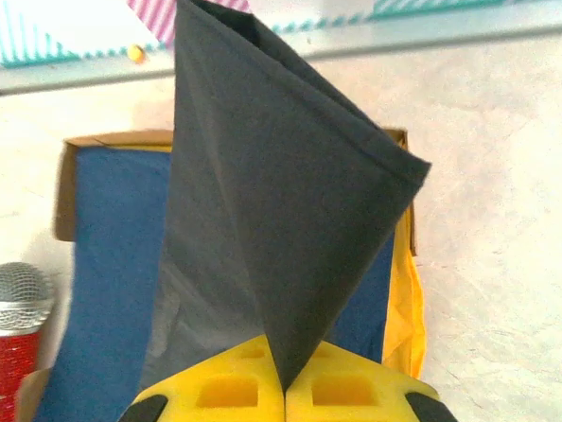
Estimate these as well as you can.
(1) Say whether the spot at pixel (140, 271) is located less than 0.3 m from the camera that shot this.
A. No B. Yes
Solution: B. Yes
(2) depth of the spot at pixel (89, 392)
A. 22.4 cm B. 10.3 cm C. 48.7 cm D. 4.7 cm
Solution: A. 22.4 cm
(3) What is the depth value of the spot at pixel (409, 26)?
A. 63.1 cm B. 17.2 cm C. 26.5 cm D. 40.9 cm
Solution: C. 26.5 cm
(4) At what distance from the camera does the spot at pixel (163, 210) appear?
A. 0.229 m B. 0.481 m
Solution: A. 0.229 m
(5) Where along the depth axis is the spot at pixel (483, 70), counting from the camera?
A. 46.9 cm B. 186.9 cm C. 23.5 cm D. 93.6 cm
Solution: C. 23.5 cm
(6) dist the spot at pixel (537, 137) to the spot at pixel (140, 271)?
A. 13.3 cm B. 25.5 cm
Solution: B. 25.5 cm
